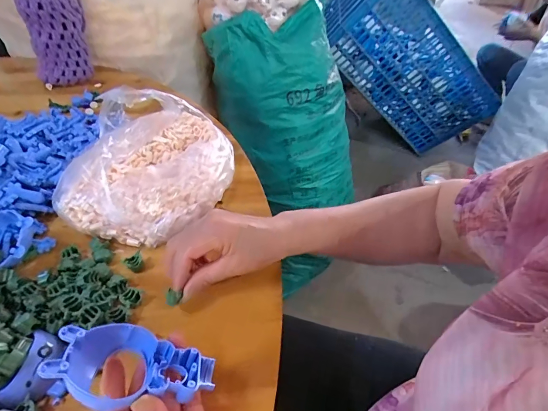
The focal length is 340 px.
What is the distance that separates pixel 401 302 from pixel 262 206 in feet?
3.137

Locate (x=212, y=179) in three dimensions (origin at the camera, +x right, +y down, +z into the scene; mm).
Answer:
(-74, -31, 408)

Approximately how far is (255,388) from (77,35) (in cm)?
68.2

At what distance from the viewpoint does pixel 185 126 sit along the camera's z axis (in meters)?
0.467

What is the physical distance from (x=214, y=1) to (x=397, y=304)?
1.103 metres

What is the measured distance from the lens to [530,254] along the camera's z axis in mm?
234

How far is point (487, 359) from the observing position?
209 millimetres

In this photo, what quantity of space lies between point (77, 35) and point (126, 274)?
0.524m

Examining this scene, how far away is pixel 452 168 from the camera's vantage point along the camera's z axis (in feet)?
4.785

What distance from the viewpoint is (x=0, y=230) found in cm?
35.7

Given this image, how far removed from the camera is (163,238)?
367mm

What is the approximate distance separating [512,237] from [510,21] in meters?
1.671

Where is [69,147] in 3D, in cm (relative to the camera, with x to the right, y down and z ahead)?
(-27.4, -7.8, 45.1)

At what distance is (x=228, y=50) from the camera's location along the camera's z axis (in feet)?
2.567

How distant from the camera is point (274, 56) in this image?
0.748 m

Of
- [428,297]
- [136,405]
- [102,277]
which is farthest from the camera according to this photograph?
[428,297]

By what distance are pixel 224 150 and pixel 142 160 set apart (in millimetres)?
104

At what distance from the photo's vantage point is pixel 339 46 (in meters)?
1.522

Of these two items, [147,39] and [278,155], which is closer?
[147,39]

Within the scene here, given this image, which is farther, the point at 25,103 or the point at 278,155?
the point at 278,155

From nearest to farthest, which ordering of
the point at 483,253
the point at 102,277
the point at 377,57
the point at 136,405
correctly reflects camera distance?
the point at 136,405 → the point at 483,253 → the point at 102,277 → the point at 377,57

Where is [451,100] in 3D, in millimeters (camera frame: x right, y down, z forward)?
(829, -490, 1572)

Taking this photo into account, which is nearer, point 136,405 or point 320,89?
point 136,405
